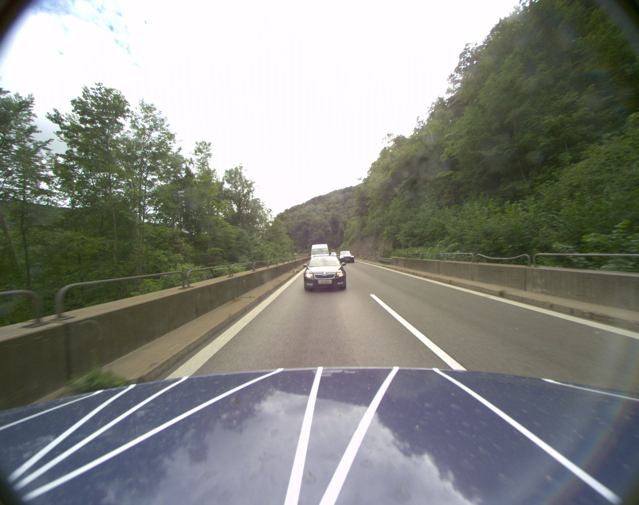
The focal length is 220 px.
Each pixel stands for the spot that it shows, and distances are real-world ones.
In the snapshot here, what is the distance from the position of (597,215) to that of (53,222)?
131 ft

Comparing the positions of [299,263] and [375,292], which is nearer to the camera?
[375,292]

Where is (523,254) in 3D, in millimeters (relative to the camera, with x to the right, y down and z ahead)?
(9512, -9, 10525)

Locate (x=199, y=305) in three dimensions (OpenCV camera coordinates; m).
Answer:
(-2.82, 1.18, 5.21)

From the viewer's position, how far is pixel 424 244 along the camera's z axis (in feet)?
68.6

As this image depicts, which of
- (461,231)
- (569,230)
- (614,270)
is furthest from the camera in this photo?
(461,231)

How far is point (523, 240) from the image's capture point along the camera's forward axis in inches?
410

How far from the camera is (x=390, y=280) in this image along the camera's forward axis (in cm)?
1201

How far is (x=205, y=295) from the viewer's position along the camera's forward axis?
5.56m

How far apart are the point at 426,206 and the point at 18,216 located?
40.7 m

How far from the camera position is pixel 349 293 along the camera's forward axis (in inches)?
356

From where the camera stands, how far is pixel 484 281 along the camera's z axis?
27.6ft

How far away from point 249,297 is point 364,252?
1205 inches

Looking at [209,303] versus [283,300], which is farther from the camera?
[283,300]

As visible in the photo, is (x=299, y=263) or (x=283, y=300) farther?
(x=299, y=263)

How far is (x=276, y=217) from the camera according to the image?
5766cm

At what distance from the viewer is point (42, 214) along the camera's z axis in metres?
22.1

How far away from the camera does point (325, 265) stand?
12283 millimetres

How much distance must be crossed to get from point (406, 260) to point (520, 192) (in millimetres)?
10684

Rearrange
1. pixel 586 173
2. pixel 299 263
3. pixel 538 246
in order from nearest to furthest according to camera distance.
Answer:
pixel 586 173
pixel 538 246
pixel 299 263

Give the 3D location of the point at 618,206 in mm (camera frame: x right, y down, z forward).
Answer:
(9769, -1593, 7349)

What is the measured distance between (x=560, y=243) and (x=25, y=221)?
39.6 metres

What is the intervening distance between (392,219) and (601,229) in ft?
64.5
